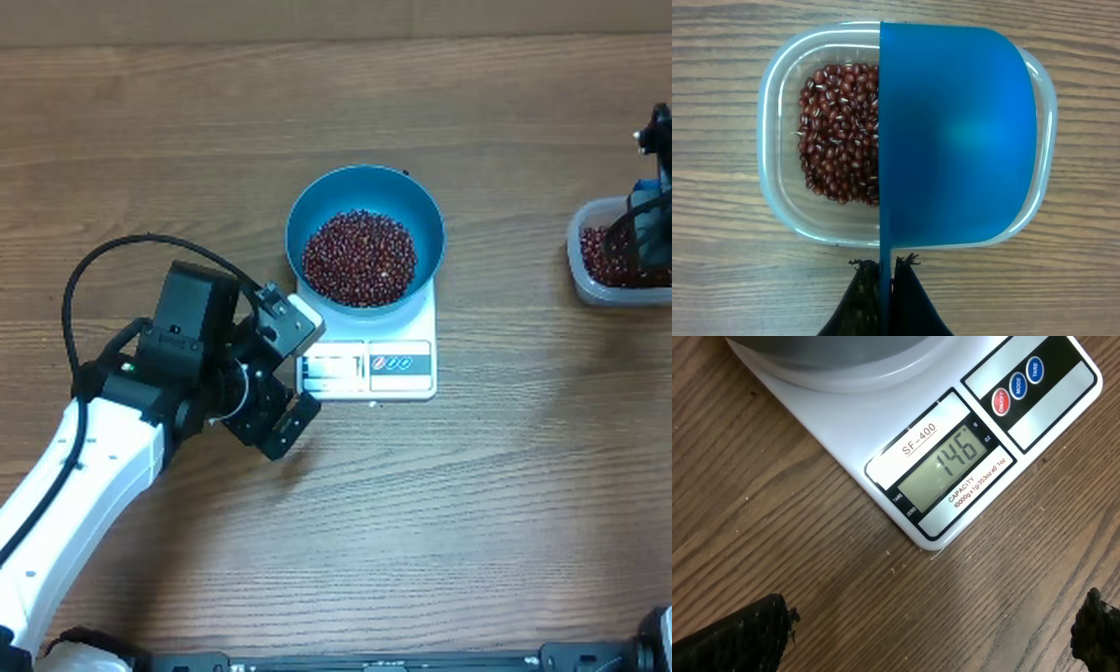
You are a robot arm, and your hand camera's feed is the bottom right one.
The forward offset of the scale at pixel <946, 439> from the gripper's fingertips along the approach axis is 9.5 cm.
